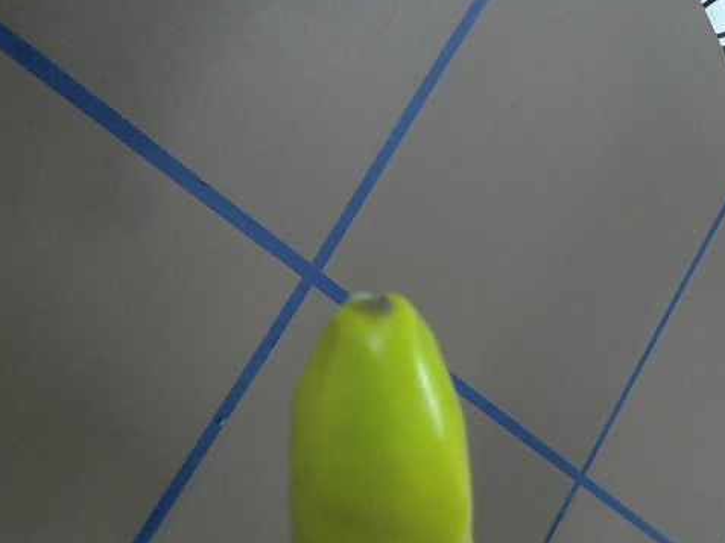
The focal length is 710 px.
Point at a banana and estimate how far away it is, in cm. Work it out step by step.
Location: (380, 461)
Edge pixels: (292, 444), (465, 444)
Size in pixels = 465 − 292 = 173 px
Physical size ≈ 3.8 cm
Depth = focal length × physical size ÷ size in pixels = 710 × 3.8 ÷ 173 = 15.6 cm
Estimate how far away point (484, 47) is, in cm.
48.3
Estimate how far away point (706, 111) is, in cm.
66.1
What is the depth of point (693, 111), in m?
0.649
